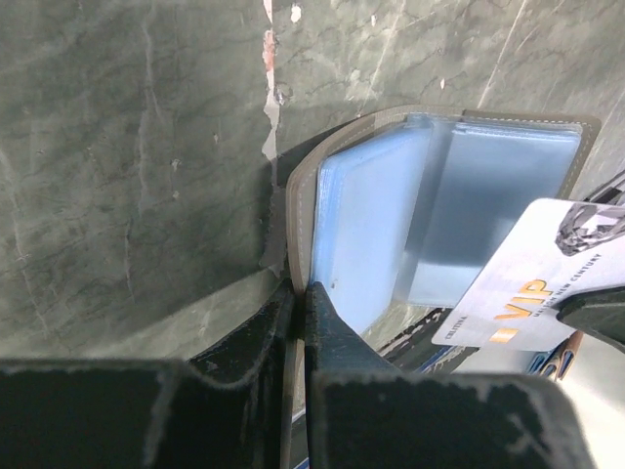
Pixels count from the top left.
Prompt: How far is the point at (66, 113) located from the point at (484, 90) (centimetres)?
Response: 17

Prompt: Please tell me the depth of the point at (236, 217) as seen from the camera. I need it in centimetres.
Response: 14

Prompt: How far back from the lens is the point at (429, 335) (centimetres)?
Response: 31

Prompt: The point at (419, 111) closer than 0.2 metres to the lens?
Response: Yes

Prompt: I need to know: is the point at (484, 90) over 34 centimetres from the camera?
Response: No

